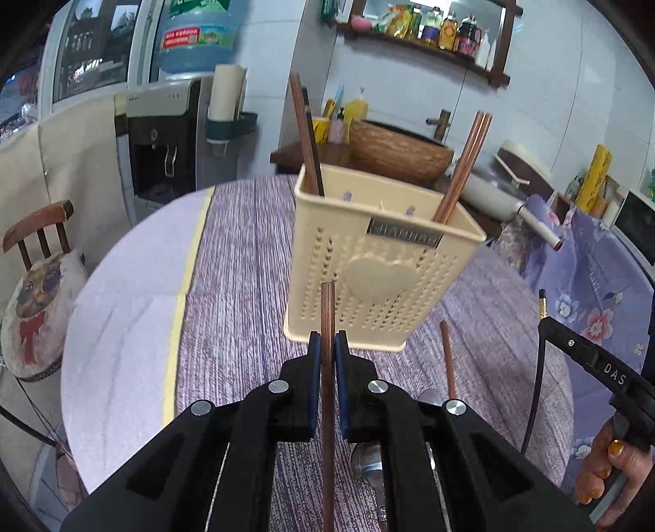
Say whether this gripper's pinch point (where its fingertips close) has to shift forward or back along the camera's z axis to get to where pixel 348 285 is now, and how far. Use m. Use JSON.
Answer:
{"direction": "forward", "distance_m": 0.060}

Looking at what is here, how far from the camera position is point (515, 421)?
0.648 feet

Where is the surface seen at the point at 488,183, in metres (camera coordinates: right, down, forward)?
(0.480, -0.272, 0.603)

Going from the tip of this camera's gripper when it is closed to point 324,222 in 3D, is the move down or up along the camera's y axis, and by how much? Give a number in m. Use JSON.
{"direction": "up", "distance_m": 0.068}

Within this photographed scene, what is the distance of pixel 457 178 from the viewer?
194 mm

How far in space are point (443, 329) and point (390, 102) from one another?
1.031 metres

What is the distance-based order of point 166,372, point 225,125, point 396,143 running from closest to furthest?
point 166,372 < point 225,125 < point 396,143

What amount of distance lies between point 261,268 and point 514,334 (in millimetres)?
393

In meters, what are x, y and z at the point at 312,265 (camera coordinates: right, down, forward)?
(-0.011, -0.006, 0.180)

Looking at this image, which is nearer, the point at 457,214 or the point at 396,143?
the point at 457,214

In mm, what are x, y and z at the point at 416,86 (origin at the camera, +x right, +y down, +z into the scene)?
(381, -818, 815)

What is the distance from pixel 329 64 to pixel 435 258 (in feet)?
3.731

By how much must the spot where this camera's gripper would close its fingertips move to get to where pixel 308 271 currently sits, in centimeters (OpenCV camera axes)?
(-1.5, -3.7, 5.3)

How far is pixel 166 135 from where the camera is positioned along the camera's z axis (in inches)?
20.95

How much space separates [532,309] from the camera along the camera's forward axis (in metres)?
0.370

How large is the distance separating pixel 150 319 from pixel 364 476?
256 mm

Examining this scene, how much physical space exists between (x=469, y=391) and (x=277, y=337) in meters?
0.221

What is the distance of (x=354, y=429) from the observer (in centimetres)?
6.3

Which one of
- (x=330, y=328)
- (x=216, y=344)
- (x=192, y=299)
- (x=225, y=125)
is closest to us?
(x=330, y=328)

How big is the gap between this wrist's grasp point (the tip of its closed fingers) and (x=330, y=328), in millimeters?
12

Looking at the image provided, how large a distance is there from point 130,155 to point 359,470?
1005 mm

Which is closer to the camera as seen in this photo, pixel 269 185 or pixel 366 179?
pixel 366 179

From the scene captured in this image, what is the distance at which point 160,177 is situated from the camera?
0.651 metres

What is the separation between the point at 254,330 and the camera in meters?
0.243

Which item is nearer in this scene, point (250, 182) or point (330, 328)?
point (330, 328)

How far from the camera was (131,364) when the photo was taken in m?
0.175

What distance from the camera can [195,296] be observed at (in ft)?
0.838
